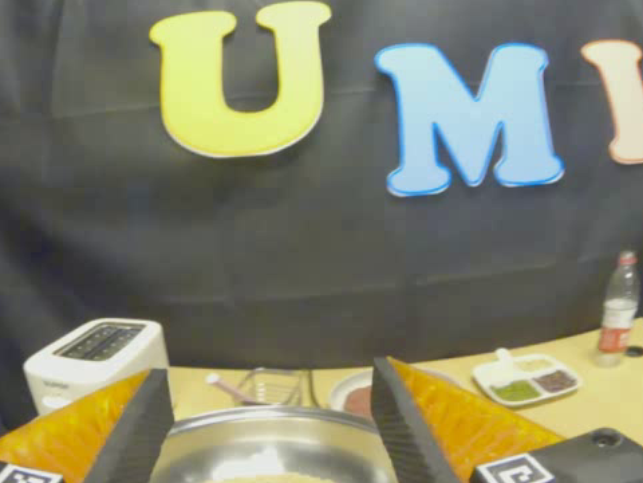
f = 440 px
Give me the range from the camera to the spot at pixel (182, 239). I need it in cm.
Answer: 75.7
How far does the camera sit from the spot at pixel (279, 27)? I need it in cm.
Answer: 73.0
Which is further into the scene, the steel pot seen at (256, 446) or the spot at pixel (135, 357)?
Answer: spot at pixel (135, 357)
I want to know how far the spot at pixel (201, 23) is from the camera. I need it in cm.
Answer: 72.0
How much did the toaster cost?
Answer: Can't tell from the photo.
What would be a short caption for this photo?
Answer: Gripper over a metal bowl on a kitchen-style table
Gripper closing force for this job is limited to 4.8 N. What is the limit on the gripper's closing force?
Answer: 4.8 N
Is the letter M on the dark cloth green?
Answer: No, the M on the cloth is blue.
